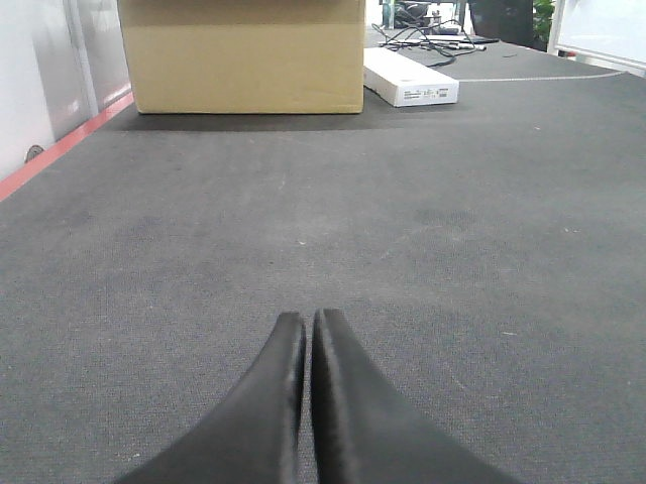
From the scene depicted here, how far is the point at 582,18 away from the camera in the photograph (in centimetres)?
158.3

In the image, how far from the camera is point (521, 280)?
43.5cm

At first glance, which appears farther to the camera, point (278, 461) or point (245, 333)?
point (245, 333)

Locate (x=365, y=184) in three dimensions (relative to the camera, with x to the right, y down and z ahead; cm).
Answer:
(6.8, -4.7, 65.1)

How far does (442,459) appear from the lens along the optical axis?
2.50 inches

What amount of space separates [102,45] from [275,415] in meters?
1.21

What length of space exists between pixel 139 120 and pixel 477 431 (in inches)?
33.78

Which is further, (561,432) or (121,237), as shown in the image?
(121,237)

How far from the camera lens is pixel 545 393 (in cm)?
31.9

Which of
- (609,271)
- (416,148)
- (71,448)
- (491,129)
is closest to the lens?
(71,448)

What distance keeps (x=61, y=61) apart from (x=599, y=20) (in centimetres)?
146.6

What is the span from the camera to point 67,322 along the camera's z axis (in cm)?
39.2

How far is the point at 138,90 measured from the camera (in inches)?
38.09

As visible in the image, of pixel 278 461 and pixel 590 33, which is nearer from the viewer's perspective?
pixel 278 461

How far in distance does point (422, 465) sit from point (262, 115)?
37.96 inches

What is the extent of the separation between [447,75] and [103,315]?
121.9 centimetres

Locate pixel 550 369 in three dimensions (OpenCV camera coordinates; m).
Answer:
(0.159, 0.101, 0.338)

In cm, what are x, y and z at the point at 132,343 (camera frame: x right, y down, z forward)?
(-13.3, 9.1, 36.8)

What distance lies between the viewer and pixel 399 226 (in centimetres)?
53.6

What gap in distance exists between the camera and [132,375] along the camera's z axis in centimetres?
33.9

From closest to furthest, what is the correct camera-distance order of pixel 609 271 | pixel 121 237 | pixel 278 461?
pixel 278 461, pixel 609 271, pixel 121 237

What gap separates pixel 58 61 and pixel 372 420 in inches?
40.06

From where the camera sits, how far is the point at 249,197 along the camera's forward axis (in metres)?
0.62
